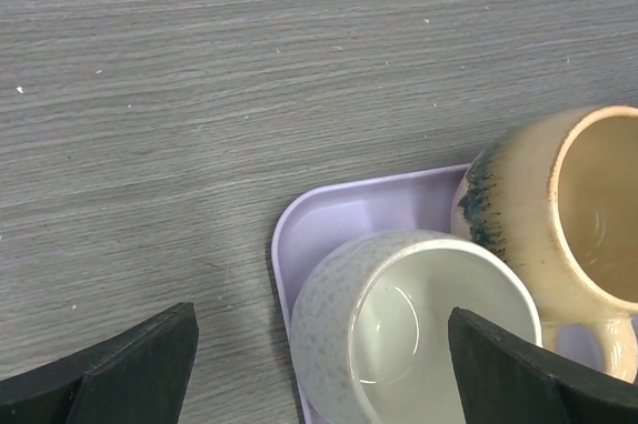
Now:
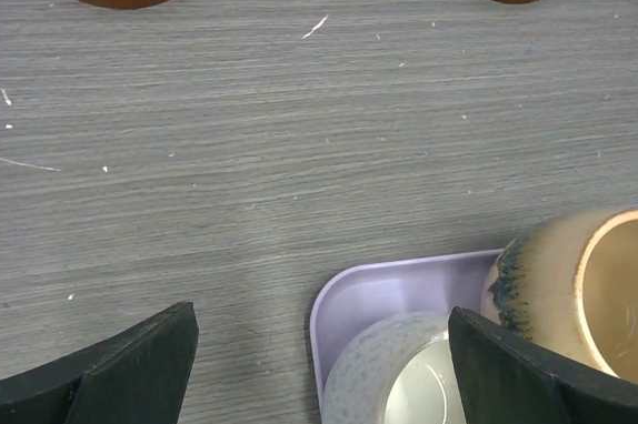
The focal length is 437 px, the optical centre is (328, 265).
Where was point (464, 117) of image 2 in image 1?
[426, 21]
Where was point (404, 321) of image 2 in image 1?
[371, 239]
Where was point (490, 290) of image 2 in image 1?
[460, 204]
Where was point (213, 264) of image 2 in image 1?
[160, 195]
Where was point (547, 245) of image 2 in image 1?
[519, 151]
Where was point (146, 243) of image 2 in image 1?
[80, 175]
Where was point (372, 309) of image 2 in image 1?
[338, 233]
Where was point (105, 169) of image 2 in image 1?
[19, 90]
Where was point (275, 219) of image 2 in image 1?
[225, 141]
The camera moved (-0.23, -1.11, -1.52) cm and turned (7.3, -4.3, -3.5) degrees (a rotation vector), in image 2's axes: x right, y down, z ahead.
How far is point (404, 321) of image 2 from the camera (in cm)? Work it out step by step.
Same point in image 1: (371, 239)
Lens distortion: small
With the camera's turn undone = (371, 239) rotated by (-7.3, 4.3, 3.5) degrees = (404, 298)
Shift in y = 298 − 321 = -23 px
Pixels from centre = 298 − 265 = 33 px
Depth = (focal length × move down − pixels from centre × move ahead) ÷ shift = (437 × (-1.11) − 33 × (-1.52)) ÷ (-23) = (-485.07 − (-50.16)) ÷ (-23) = -434.91 ÷ (-23) = 18.9 cm
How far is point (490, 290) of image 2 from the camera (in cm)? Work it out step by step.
Same point in image 1: (460, 204)
Lens distortion: small
With the camera's turn undone = (460, 204) rotated by (-7.3, 4.3, 3.5) degrees = (497, 269)
Shift in y = 269 − 290 = -21 px
Pixels from centre = 269 − 265 = 4 px
Depth = (focal length × move down − pixels from centre × move ahead) ÷ shift = (437 × (-1.11) − 4 × (-1.52)) ÷ (-21) = (-485.07 − (-6.08)) ÷ (-21) = -478.99 ÷ (-21) = 22.8 cm
